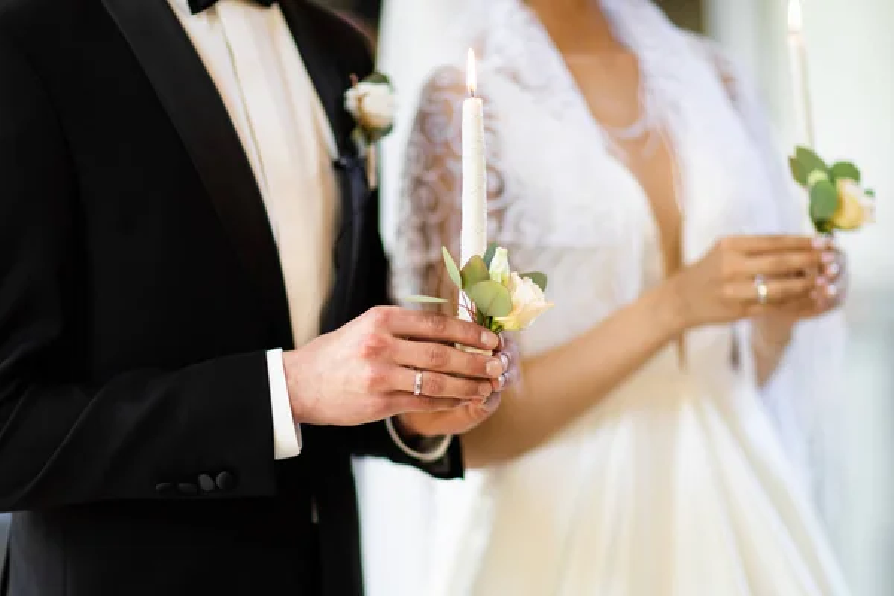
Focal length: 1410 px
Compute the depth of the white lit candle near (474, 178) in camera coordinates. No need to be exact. Looks like 41 inches.
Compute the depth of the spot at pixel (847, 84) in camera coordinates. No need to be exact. Looks like 69 inches.
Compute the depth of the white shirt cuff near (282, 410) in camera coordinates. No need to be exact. Looks like 48 inches.
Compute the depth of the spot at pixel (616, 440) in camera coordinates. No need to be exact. Looks like 64 inches.
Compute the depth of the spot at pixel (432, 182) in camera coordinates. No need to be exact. Looks like 63 inches.
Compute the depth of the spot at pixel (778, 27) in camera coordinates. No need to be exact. Looks like 68 inches.
